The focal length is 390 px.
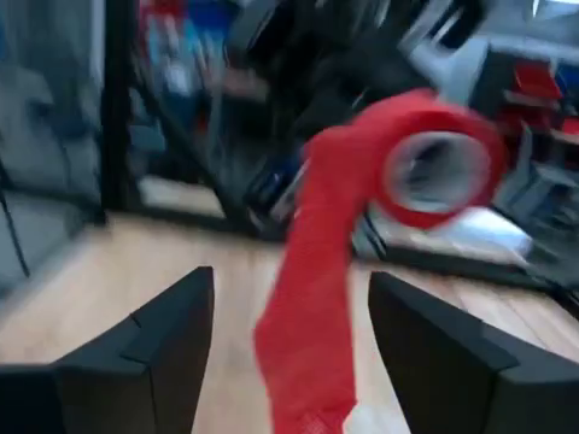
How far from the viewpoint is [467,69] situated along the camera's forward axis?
415.2 centimetres

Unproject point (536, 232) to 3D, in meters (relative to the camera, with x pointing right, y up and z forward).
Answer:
(2.049, -0.127, 3.418)

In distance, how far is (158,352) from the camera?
60 mm

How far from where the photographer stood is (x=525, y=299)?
0.62 metres

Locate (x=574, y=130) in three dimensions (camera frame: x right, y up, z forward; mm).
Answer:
(2444, 743, 3550)

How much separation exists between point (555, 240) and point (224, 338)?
12.925 feet

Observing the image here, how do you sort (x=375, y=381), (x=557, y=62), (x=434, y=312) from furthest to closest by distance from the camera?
(x=557, y=62) → (x=375, y=381) → (x=434, y=312)

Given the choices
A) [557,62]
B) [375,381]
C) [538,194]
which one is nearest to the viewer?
[375,381]

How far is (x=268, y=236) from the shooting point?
0.61 meters

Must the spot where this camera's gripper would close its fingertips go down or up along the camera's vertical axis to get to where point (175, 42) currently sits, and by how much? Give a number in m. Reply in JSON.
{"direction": "up", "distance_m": 0.269}

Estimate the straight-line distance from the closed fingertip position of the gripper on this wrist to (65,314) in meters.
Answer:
0.36

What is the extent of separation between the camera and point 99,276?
44.4cm

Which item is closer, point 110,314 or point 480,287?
point 110,314

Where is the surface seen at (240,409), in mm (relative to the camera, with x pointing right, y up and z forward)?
(-41, -159, 319)

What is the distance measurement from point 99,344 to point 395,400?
0.36 m

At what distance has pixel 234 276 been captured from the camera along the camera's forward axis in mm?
507

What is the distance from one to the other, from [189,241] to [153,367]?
0.53 m

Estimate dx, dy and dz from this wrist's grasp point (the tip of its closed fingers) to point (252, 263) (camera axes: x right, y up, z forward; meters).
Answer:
(-0.055, -0.047, 0.441)

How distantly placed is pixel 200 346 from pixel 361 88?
16.7cm

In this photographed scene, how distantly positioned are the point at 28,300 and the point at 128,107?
0.948 ft

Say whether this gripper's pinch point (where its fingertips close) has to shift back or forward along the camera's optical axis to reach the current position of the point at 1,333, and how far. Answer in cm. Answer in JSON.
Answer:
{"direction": "forward", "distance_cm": 22.3}

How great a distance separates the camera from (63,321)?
365mm

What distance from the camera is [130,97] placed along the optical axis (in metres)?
0.53

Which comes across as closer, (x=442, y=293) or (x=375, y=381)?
(x=375, y=381)

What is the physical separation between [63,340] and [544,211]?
12.281 feet

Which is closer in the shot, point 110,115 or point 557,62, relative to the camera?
point 110,115

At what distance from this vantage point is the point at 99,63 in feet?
1.65
